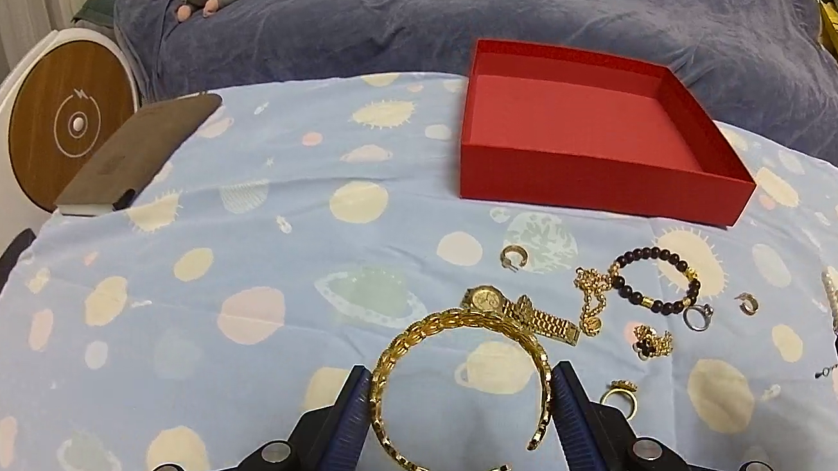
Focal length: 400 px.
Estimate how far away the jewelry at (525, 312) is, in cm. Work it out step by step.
Actual size: about 7.2 cm
Opposite edges: (466, 291), (579, 332)
Size in pixels = sqrt((579 - 466)^2 + (332 - 291)^2) = 120 px
Distance = focal length * actual size / size in pixels = 400 * 7.2 / 120 = 24.0 cm
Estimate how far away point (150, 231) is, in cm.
26.2
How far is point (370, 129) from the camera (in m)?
0.35
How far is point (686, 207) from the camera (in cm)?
27.9
